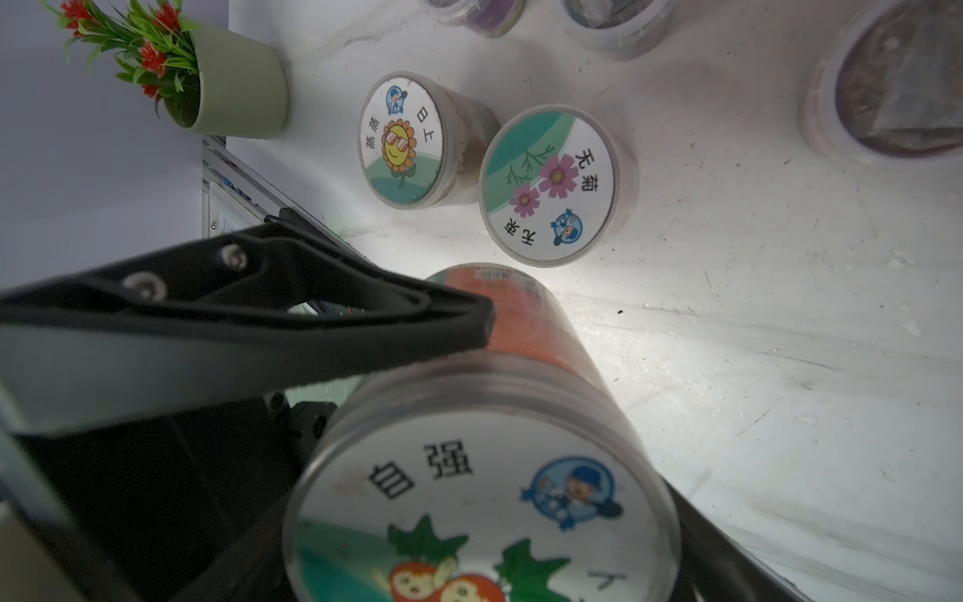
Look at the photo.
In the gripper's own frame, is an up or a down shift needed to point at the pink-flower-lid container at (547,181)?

up

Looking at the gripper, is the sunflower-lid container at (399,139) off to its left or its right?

left

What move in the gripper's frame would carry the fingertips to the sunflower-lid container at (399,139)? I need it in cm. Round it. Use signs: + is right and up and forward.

-5, 7, 19

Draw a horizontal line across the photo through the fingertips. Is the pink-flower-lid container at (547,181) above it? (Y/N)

Y.

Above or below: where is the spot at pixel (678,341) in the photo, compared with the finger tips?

Above.

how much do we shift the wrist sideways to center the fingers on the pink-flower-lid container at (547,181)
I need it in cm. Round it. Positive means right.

4

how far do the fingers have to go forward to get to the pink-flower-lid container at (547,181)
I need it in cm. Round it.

13

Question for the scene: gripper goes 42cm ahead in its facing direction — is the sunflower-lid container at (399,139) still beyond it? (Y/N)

N.

